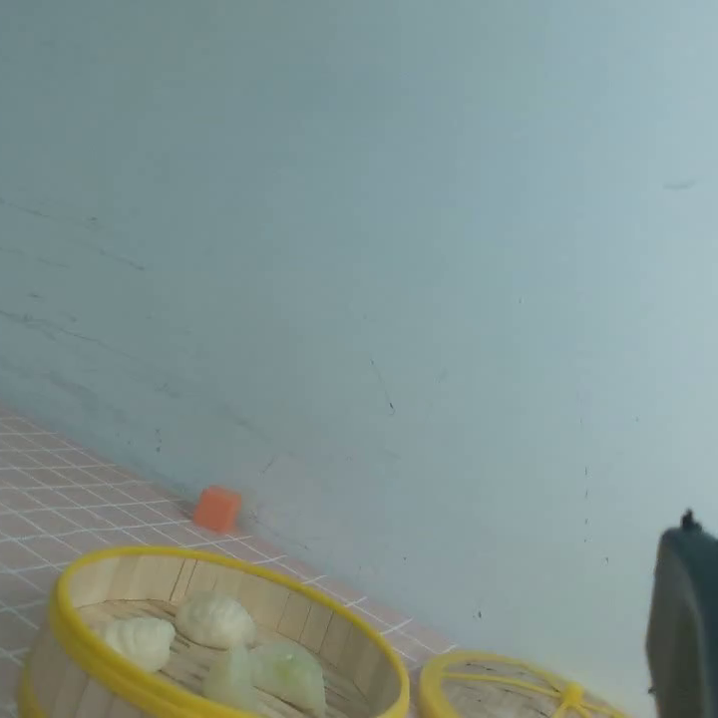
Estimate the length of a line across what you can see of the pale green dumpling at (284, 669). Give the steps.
True size ≈ 5.2 cm
Opposite edges: (251, 654), (324, 688)
Size in pixels = √((324 - 251)² + (688 - 654)²) = 81 px
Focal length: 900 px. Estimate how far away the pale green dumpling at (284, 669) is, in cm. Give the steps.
Distance from the camera = focal length · true size / size in pixels = 900 · 5.2 / 81 = 57.8 cm
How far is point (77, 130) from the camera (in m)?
1.005
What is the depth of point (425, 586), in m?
0.834
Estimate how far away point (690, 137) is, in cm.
73.8
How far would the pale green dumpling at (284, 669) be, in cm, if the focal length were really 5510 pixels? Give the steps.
Distance from the camera = focal length · true size / size in pixels = 5510 · 5.2 / 81 = 353.7 cm
